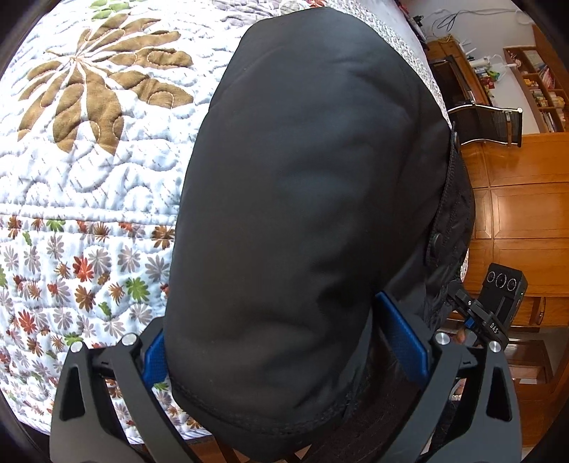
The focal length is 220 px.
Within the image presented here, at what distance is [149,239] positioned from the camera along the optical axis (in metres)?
0.154

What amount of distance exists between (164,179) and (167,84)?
0.334ft

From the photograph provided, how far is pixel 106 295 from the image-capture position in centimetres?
12.7

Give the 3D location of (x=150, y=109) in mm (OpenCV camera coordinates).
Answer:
(-122, -114, 148)

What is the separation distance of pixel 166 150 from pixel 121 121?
0.054m

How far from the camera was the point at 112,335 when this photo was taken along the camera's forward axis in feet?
0.412

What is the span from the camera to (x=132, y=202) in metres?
0.145

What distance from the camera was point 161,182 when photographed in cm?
16.0

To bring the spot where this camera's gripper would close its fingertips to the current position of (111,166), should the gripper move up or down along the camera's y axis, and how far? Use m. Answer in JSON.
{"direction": "up", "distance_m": 0.090}

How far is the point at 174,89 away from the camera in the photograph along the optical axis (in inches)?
6.30

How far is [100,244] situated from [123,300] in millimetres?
49

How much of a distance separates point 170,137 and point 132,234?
0.091 m

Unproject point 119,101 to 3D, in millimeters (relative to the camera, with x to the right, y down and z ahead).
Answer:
(-147, -118, 125)

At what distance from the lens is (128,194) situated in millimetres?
143

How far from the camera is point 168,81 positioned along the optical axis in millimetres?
155

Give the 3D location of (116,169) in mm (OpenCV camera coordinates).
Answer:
(-136, -53, 133)

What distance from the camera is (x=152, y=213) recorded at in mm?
156

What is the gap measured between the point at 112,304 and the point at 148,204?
0.088 m

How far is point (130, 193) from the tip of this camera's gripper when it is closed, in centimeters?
14.3

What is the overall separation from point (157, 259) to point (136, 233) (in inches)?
1.11

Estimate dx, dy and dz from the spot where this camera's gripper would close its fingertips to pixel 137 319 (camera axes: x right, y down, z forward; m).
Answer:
(-0.123, 0.036, 0.013)
